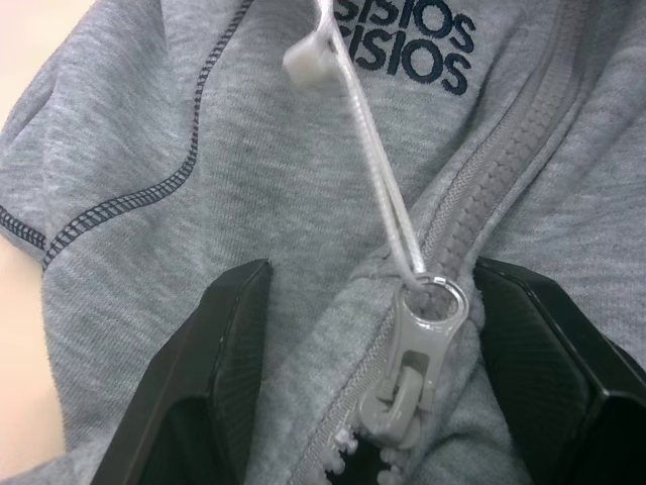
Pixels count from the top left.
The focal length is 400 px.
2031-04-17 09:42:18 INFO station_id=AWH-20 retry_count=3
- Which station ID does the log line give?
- AWH-20
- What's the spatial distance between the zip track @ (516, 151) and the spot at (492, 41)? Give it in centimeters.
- 3.6 cm.
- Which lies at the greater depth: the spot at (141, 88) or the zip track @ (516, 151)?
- The spot at (141, 88).
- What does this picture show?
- It shows a close-up of a grey garment with a zipper between two dark gripper fingers.
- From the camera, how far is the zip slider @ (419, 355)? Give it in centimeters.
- 7.2 cm.
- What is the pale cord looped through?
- It is looped through the ring on the zip slider's pull.
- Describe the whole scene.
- A heather grey garment with dark contrast stitching and dark embroidered lettering lies on a pale surface. A grey zipper runs diagonally across it, and its slider has a light cord attached. Two black gripper fingers reach in from the bottom edge of the view.
